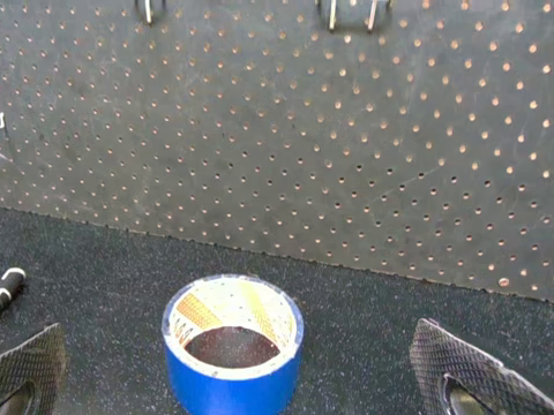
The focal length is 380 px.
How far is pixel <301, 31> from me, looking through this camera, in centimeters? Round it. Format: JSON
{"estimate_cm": 30}
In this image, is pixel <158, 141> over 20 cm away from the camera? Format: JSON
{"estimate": true}
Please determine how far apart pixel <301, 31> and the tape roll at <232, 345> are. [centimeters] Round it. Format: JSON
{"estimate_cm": 25}
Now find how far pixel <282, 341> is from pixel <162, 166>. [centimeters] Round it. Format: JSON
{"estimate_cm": 21}
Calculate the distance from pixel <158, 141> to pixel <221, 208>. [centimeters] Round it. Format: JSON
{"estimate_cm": 9}
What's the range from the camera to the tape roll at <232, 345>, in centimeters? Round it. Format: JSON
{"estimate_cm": 29}
